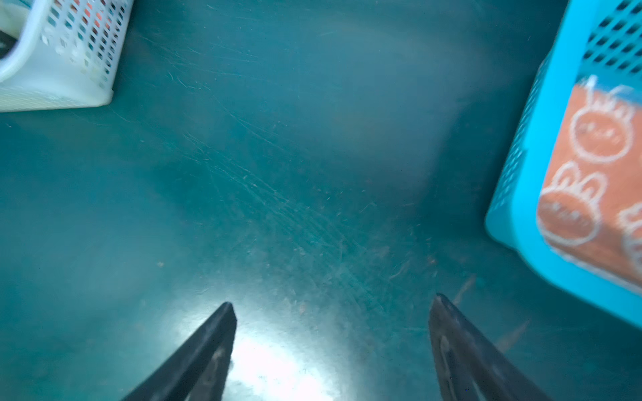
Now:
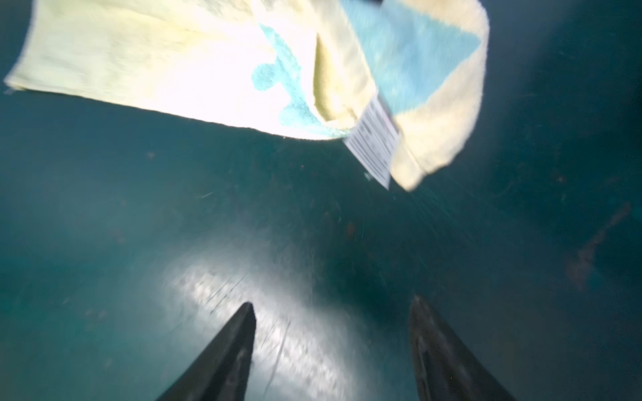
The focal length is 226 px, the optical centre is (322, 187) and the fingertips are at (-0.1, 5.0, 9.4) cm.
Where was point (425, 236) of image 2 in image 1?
[351, 308]
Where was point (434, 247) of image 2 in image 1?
[357, 316]
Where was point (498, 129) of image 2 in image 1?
[393, 229]
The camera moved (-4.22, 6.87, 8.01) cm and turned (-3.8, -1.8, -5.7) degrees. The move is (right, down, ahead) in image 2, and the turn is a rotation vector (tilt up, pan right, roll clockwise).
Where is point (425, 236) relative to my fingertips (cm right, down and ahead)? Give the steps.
Match in image 1: (351, 308)
Lens distortion: small
Corrected for the turn = (351, 308) rotated by (3.8, 1.8, 5.7) degrees = (346, 292)
Disparity in x = 346 − 425 = -79 px
Pixels from centre = 346 − 322 = 24 px
Depth = (focal length × move right − pixels from centre × move ahead) / disparity = (226 × (-4.22) − 24 × 8.01) / (-79) = (-953.72 − 192.24) / (-79) = -1145.96 / (-79) = 14.5 cm
Right of the camera ≈ 6.6 cm
Down from the camera ≈ 2.9 cm
Offset = (right, down, depth) − fingertips = (6.6, 2.9, 14.5) − (-0.1, 5.0, 9.4) = (6.7, -2.1, 5.1) cm
Between the fingers? no
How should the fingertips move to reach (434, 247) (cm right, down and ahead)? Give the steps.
Match in image 1: (357, 316)
Lens distortion: small
Corrected for the turn = (357, 316) rotated by (3.8, 1.8, 5.7) degrees = (351, 300)
Disparity in x = 351 − 434 = -83 px
Pixels from centre = 351 − 322 = 29 px
Depth = (focal length × move right − pixels from centre × move ahead) / disparity = (226 × (-4.22) − 29 × 8.01) / (-83) = (-953.72 − 232.29) / (-83) = -1186.01 / (-83) = 14.3 cm
Right of the camera ≈ 7.1 cm
Down from the camera ≈ 3.6 cm
Offset = (right, down, depth) − fingertips = (7.1, 3.6, 14.3) − (-0.1, 5.0, 9.4) = (7.2, -1.4, 4.9) cm
Between the fingers? no
